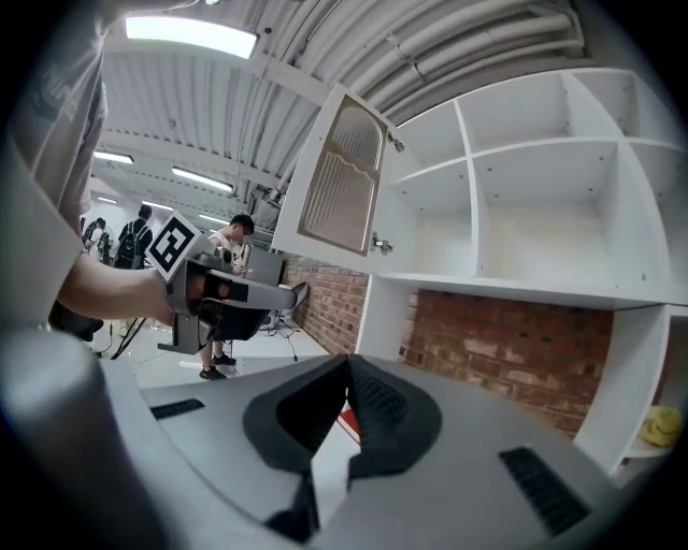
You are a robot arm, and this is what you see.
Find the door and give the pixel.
<344, 177>

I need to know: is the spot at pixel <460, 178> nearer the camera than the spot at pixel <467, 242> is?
Yes.

